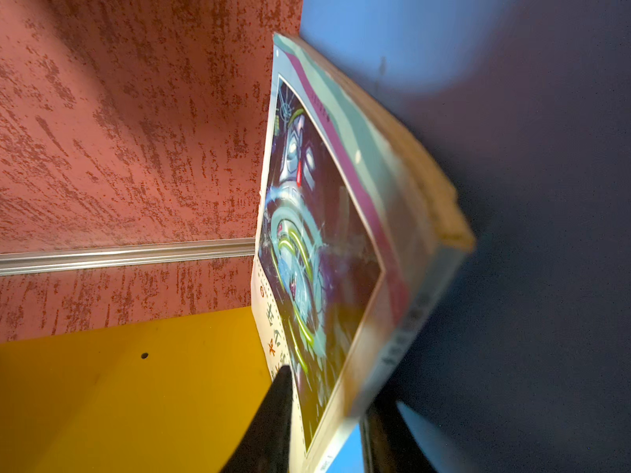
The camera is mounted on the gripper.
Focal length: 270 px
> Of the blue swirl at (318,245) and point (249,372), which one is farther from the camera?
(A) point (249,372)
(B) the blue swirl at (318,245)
A
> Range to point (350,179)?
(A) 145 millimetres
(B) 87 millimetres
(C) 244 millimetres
B
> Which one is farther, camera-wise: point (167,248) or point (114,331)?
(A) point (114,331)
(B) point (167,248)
B
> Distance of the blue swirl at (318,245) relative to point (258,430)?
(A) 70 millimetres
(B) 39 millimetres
A
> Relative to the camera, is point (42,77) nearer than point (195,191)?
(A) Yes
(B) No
A
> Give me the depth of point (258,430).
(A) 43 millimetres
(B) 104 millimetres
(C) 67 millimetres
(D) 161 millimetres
C
